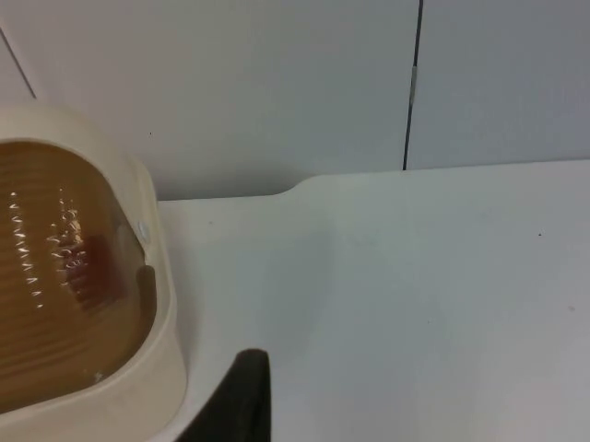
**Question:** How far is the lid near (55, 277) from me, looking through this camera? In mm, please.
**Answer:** Its depth is about 358 millimetres.

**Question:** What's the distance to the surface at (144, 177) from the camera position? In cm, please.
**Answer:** I'd say 49.5 centimetres.

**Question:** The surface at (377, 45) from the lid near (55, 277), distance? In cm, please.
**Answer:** My estimate is 36.9 centimetres.

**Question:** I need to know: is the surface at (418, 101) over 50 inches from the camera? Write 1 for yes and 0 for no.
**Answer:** 0

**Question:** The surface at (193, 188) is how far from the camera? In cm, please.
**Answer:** Looks like 70.2 centimetres.

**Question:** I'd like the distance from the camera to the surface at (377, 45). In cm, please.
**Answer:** Looks like 55.1 centimetres.

